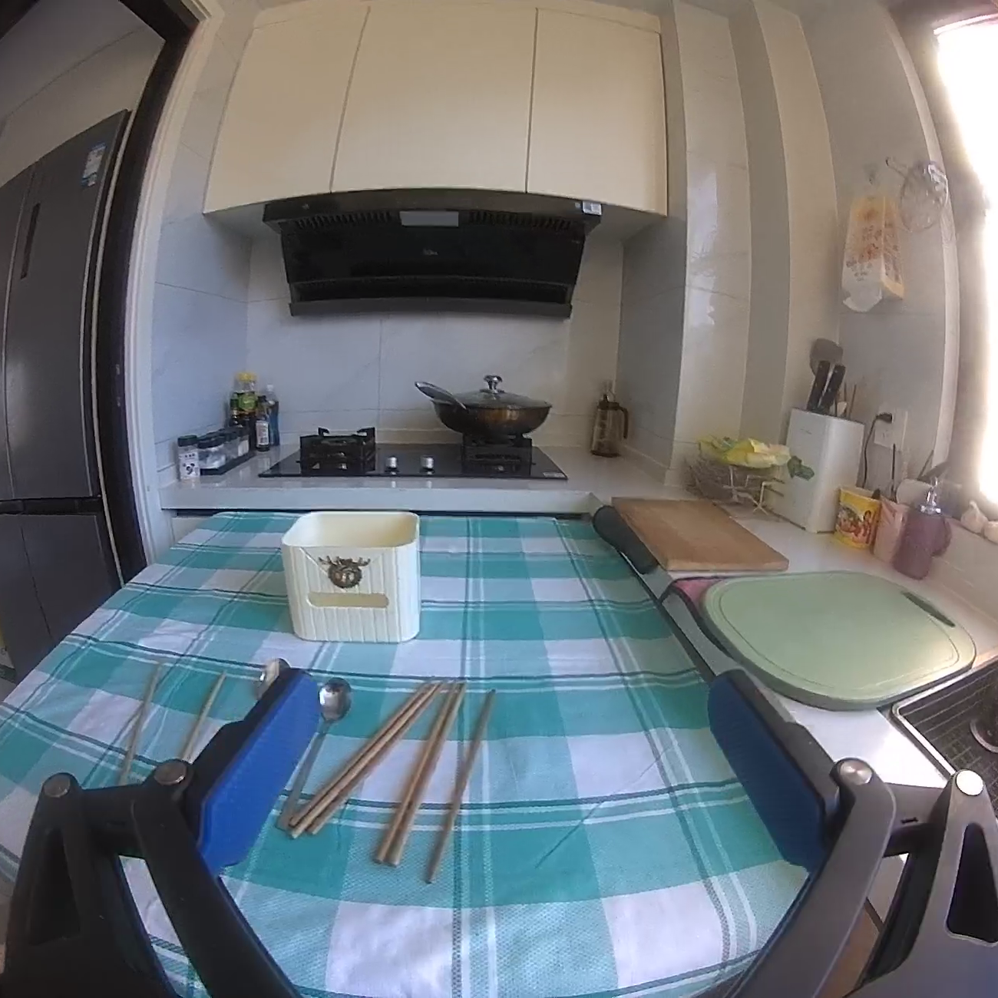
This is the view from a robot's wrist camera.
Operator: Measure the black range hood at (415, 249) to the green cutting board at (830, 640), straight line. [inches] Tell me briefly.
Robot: Roughly 52.5 in.
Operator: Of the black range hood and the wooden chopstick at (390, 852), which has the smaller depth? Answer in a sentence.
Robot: The wooden chopstick sits closer.
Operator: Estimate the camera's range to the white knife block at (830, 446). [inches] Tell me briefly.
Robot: 31.0 in.
